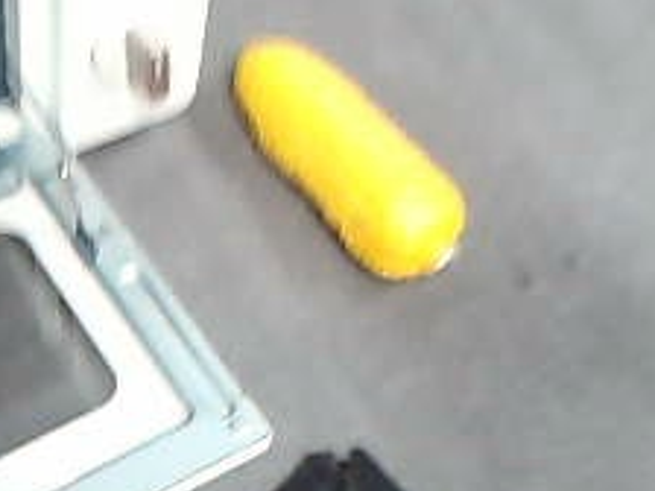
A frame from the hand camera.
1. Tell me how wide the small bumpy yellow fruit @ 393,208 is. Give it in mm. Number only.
48
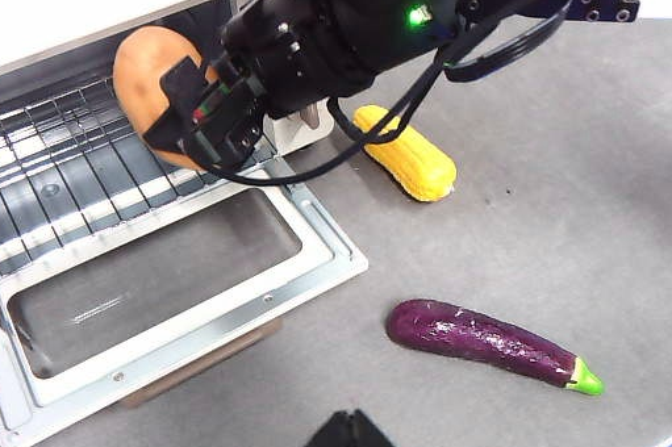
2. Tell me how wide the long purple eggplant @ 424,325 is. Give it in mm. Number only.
33
